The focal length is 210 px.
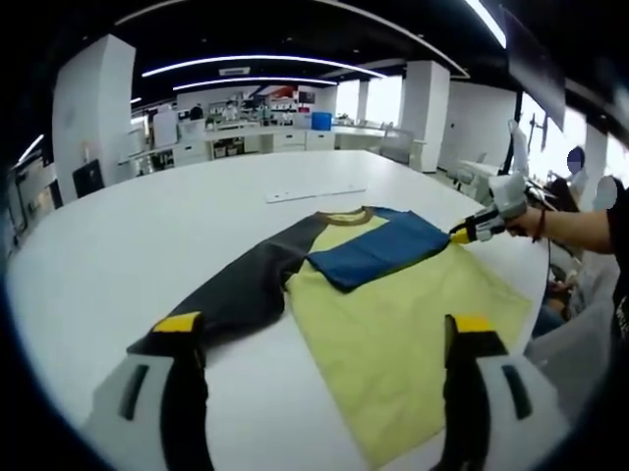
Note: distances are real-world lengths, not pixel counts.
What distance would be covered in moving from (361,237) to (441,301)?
18.8 centimetres

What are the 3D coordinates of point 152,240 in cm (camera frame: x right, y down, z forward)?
(-36.9, 2.0, 33.9)

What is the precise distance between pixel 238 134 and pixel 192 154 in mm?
606

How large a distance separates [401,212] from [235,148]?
188.03 inches

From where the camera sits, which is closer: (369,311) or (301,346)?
(301,346)

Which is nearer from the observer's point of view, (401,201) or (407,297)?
(407,297)

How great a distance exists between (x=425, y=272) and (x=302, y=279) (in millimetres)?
201

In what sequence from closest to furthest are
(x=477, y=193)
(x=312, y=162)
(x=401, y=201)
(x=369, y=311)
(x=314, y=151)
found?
1. (x=369, y=311)
2. (x=401, y=201)
3. (x=312, y=162)
4. (x=314, y=151)
5. (x=477, y=193)

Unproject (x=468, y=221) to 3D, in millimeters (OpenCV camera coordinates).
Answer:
(306, -22, 359)

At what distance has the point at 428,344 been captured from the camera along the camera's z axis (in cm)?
19.9

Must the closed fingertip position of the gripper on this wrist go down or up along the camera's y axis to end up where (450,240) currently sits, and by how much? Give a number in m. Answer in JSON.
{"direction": "up", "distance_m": 0.031}

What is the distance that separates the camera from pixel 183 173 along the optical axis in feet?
2.45

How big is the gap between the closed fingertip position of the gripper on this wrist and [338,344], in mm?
110

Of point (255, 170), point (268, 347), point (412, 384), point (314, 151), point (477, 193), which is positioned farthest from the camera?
point (477, 193)

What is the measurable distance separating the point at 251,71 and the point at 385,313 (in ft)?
22.38

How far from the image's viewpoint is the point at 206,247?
1.103 feet

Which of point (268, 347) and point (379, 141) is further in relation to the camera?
point (379, 141)

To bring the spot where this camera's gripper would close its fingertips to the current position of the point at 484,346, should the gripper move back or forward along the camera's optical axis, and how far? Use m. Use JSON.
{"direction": "back", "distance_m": 0.066}

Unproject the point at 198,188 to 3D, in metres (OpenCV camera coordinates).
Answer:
(-0.407, -0.140, 0.580)

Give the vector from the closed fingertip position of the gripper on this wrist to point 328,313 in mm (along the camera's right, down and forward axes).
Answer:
(10, 50, 117)

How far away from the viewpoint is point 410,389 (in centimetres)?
15.3

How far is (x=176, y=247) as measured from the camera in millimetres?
327

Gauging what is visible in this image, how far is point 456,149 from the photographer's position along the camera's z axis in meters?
3.85

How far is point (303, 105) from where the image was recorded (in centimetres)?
489.7

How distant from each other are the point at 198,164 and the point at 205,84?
20.005 feet

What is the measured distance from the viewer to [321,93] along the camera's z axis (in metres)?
5.84

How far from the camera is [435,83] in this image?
2.96 m
